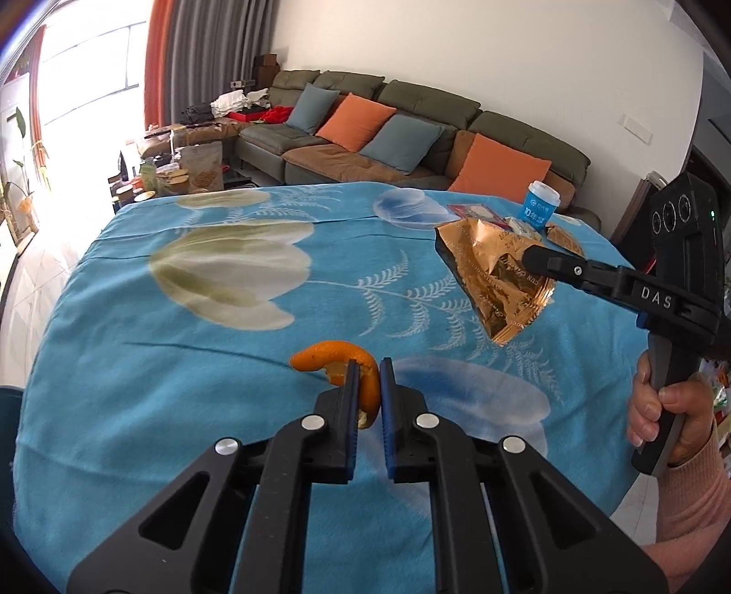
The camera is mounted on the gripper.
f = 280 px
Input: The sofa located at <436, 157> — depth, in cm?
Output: 136.8 centimeters, roughly.
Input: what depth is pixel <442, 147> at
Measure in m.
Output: I'd say 1.329 meters.
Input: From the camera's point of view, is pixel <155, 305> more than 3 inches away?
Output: Yes.
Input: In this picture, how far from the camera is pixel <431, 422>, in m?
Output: 0.076 meters from the camera.
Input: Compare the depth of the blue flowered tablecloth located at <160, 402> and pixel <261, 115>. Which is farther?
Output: pixel <261, 115>
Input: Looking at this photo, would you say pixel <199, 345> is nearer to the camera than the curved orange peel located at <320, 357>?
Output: No.
